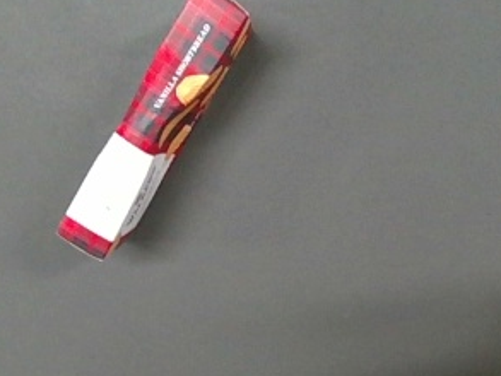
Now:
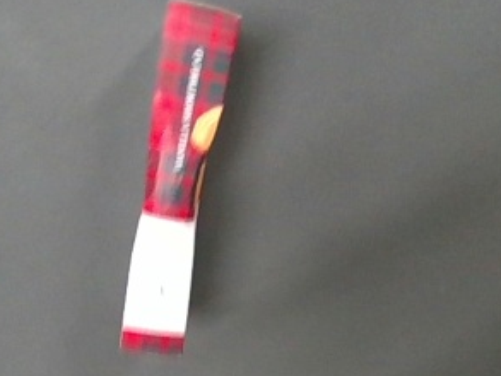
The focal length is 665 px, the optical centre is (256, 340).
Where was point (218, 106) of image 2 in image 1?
[205, 74]
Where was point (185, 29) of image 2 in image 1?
[203, 5]
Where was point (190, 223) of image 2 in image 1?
[150, 155]
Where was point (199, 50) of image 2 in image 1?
[207, 25]
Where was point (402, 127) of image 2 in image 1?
[360, 166]
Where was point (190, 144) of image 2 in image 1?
[173, 93]
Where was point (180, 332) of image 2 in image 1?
[109, 238]
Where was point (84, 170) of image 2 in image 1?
[94, 92]
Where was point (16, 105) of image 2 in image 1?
[62, 18]
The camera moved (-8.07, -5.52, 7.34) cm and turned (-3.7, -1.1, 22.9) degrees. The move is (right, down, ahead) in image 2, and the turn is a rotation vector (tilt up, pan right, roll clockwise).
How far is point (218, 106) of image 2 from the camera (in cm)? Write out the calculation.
Match in image 1: (205, 74)
Lens distortion: small
With the camera's turn undone = (205, 74) rotated by (3.7, 1.1, -22.9) degrees = (106, 65)
Disparity in x = 106 - 218 = -112 px
Pixels from centre = 106 - 256 = -150 px
Depth = (focal length * move right - pixels from centre * move ahead) / disparity = (665 * (-8.07) - (-150) * 7.34) / (-112) = (-5366.55 - (-1101)) / (-112) = -4265.55 / (-112) = 38.1 cm
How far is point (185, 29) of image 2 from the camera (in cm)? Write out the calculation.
Match in image 1: (203, 5)
Lens distortion: small
With the camera's turn undone = (203, 5) rotated by (3.7, 1.1, -22.9) degrees = (75, -2)
Disparity in x = 75 - 185 = -110 px
Pixels from centre = 75 - 256 = -181 px
Depth = (focal length * move right - pixels from centre * move ahead) / disparity = (665 * (-8.07) - (-181) * 7.34) / (-110) = (-5366.55 - (-1328.54)) / (-110) = -4038.01 / (-110) = 36.7 cm
